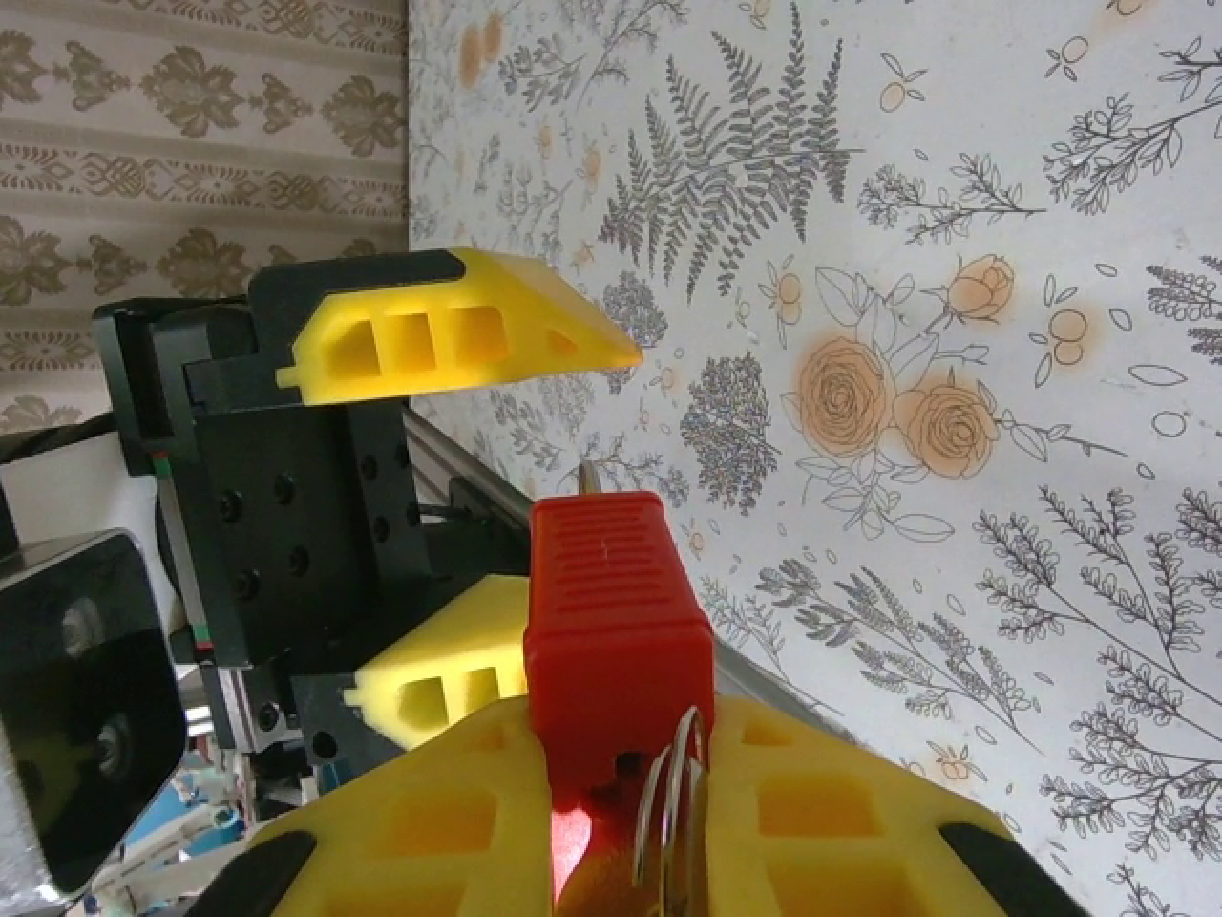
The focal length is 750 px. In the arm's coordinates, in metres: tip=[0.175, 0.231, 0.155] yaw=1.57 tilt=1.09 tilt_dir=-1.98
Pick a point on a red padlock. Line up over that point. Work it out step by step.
Red padlock: pixel (606, 612)
Spot straight below the gripper: (1182, 585)
Gap right in the picture: about 0.007 m, ignoring height (the point only appears left of the landing spot because of the viewpoint)
Gap up in the picture: about 0.019 m, ignoring height (the point only appears below the landing spot because of the viewpoint)
Picture right, in the arm's axes = (cos(yaw), sin(yaw)) = (cos(1.57), sin(1.57)) = (0.001, 1.000)
Picture up, in the arm's axes = (-sin(yaw), cos(yaw)) = (-1.000, 0.001)
Move = gap right * picture right + gap up * picture up = 0.007 * (0.001, 1.000) + 0.019 * (-1.000, 0.001) = (-0.019, 0.007) m
New position = tip + move = (0.175, 0.231) + (-0.019, 0.007) = (0.156, 0.238) m
Distance to move = sqrt((-0.019)^2 + 0.007^2) = 0.02025 m
Already lined up (within 0.02 m)? 0.02025 >= 0.02, so no
